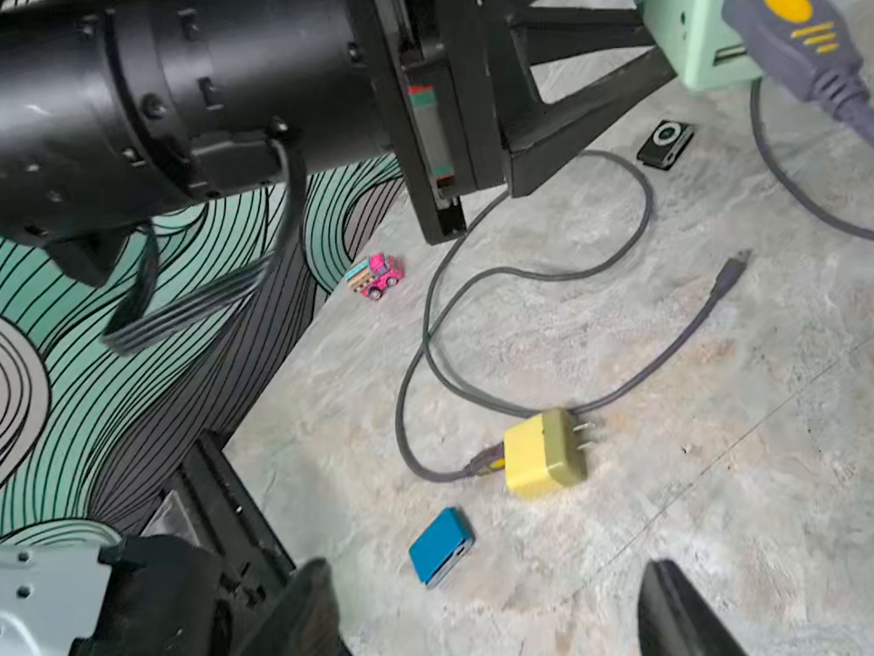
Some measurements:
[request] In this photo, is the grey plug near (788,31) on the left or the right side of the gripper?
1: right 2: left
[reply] 1: right
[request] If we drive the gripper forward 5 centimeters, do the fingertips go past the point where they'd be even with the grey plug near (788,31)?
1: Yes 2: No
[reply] 2: No
